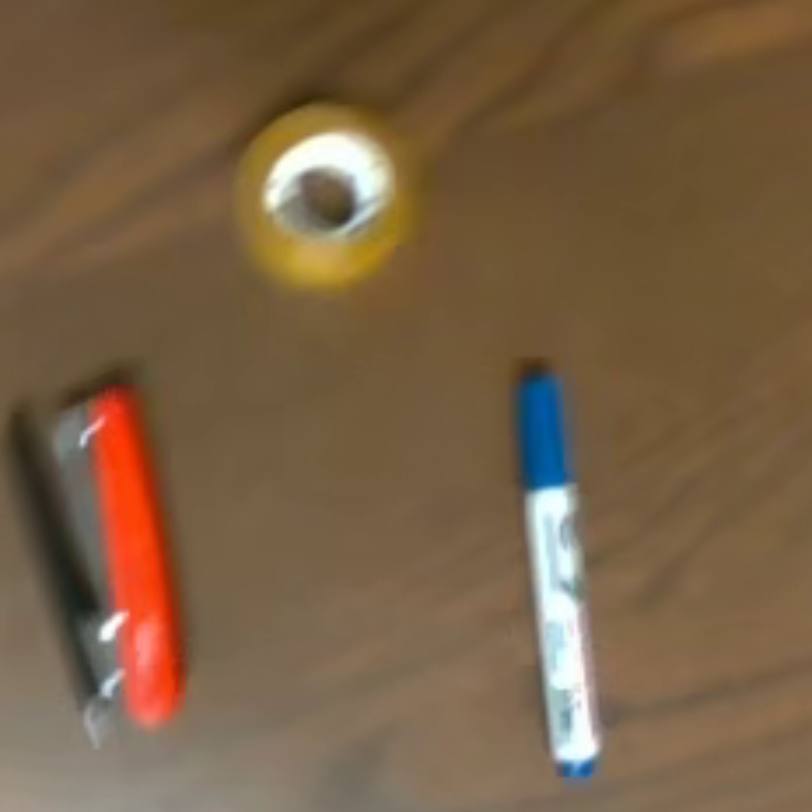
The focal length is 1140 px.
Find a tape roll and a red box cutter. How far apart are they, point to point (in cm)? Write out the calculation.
Tape roll: at (323, 190), depth ≈ 38.8 cm
Red box cutter: at (92, 488), depth ≈ 37.3 cm
Offset in the image plane ≈ 12.6 cm
Depth offset = 38.8 − 37.3 = 1.5 cm
Distance = √(offset in the image plane² + depth offset²) = √(12.6² + 1.5²) = 12.7 cm
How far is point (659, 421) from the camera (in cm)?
41.6
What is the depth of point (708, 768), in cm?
42.1
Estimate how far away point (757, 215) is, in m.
0.425
